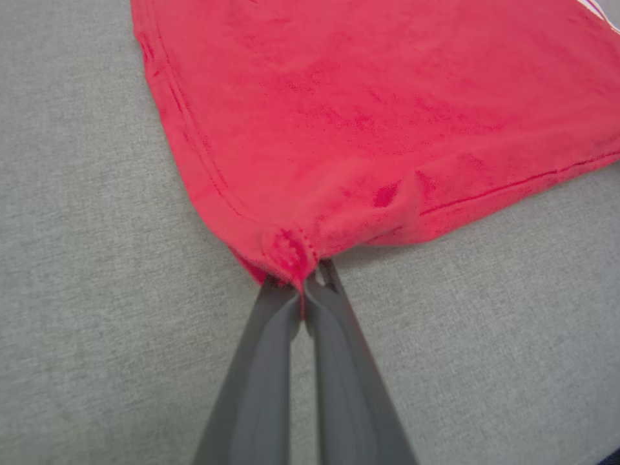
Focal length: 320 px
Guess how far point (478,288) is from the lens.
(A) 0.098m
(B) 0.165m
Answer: B
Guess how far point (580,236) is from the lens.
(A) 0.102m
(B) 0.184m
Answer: B
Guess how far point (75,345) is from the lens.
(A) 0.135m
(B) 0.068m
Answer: A
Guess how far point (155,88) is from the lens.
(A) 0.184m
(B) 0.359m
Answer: A
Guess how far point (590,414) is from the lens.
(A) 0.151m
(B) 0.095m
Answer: A
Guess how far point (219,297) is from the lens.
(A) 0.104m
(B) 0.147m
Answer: B
